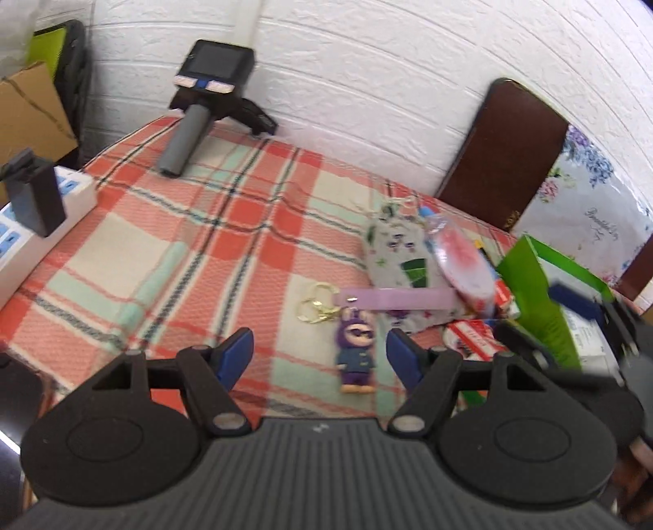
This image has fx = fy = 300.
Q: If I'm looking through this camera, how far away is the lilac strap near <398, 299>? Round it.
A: 25 centimeters
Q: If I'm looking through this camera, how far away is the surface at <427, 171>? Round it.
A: 47 centimeters
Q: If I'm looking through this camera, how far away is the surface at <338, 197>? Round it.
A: 37 centimeters
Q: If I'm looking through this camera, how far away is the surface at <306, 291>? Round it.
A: 25 centimeters
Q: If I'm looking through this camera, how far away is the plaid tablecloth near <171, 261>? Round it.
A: 24 centimeters
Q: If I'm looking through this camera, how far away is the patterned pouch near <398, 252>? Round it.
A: 26 centimeters
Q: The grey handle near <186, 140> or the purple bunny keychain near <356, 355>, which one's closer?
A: The purple bunny keychain
